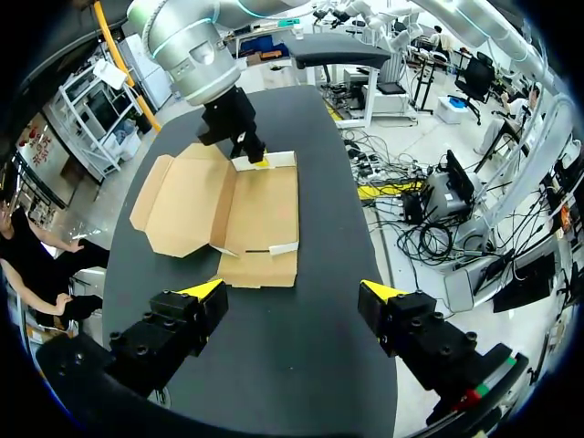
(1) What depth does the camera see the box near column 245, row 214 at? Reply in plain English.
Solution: Its depth is about 35.9 centimeters.
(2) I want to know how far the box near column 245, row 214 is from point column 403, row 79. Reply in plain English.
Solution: Roughly 225.7 centimeters in a straight line.
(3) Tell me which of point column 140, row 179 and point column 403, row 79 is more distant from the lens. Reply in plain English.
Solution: Point column 403, row 79.
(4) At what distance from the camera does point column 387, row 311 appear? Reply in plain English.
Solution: Roughly 7.9 centimeters.
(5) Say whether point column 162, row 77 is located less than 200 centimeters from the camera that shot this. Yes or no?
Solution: No.
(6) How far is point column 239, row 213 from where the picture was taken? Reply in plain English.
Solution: Maybe 36.3 centimeters.
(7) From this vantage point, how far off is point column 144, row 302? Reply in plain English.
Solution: 29.1 centimeters, roughly.
